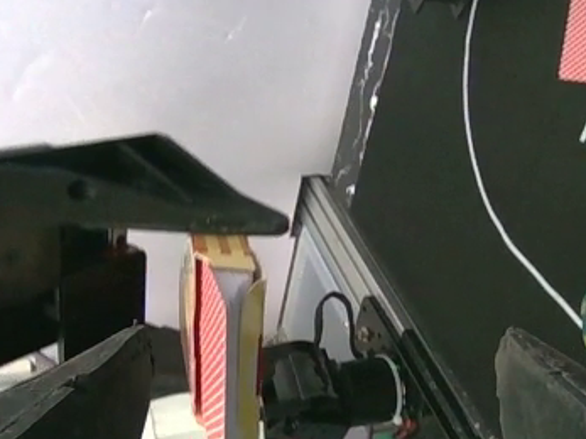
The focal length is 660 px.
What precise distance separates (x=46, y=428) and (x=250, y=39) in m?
0.651

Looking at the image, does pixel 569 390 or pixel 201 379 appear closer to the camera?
pixel 569 390

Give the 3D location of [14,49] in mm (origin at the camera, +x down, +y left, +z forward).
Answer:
(-161, 265, 651)

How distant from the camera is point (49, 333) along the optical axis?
0.280 m

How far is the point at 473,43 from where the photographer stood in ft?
1.630

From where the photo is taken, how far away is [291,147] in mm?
800

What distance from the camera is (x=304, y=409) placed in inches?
21.35

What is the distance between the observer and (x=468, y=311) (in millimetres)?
511

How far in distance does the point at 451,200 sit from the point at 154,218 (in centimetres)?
33.1

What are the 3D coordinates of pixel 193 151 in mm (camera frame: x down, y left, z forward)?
(-77, 112, 767)

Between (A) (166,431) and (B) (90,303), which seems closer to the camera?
(B) (90,303)

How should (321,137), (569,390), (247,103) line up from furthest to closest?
(321,137)
(247,103)
(569,390)

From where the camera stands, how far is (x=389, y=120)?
62.7 centimetres

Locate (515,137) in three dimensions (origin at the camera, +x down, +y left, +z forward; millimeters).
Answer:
(-56, -154, 451)

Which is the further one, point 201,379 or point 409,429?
point 409,429

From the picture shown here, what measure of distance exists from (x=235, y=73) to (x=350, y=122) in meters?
0.134

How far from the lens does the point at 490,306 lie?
19.06 inches

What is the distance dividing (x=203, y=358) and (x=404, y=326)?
399 mm

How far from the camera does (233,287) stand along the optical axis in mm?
216

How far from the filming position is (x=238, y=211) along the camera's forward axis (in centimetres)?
26.4

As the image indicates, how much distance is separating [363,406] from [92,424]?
0.496 m

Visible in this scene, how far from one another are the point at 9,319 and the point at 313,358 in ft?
1.136

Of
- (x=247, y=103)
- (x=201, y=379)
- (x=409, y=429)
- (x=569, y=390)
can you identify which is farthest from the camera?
(x=247, y=103)
